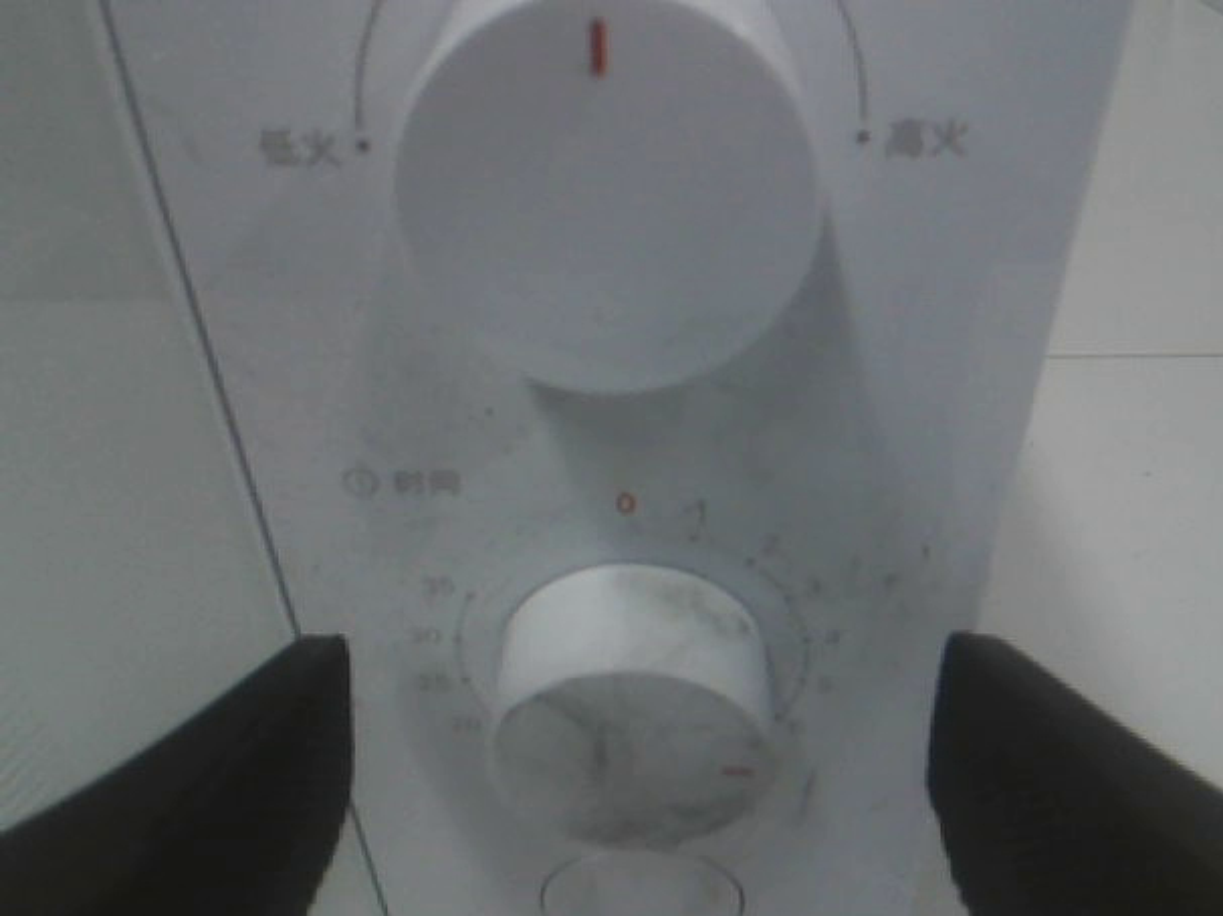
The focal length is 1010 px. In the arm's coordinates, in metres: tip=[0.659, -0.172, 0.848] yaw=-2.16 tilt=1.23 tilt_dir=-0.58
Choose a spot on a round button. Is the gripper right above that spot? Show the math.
Round button: at (634, 902)
Where the gripper would land: (646, 707)
Gap right in the picture ≈ -0.001 m
Gap up in the picture ≈ 0.012 m, ignoring height (the point only appears below the landing spot because of the viewpoint)
Picture right, in the arm's axes = (cos(yaw), sin(yaw)) = (cos(-2.16), sin(-2.16)) = (-0.556, -0.831)
Picture up, in the arm's axes = (-sin(yaw), cos(yaw)) = (0.831, -0.556)
Move = gap right × picture right + gap up × picture up = -0.001 × (-0.556, -0.831) + 0.012 × (0.831, -0.556) = (0.011, -0.006) m
Goal = tip + move = (0.659, -0.172) + (0.011, -0.006) = (0.670, -0.178) m
Distance to move = √(0.011² + (-0.006)²) = 0.013 m
Lined up (within 0.02 m)? 0.013 < 0.02, so yes
